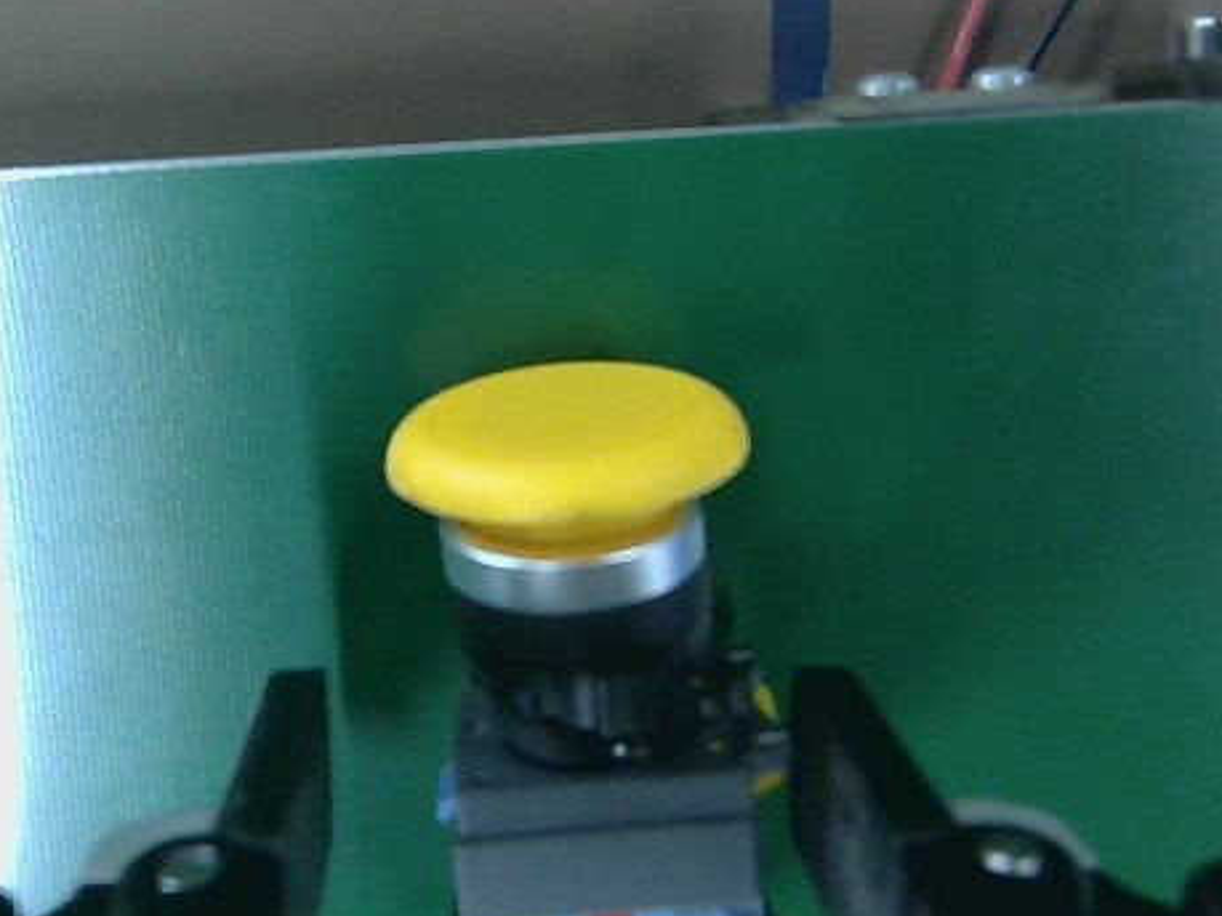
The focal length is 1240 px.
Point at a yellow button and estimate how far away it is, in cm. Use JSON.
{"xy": [557, 459], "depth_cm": 13.7}
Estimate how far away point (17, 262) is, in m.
0.157
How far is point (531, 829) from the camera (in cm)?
13.8
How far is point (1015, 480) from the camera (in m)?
0.158
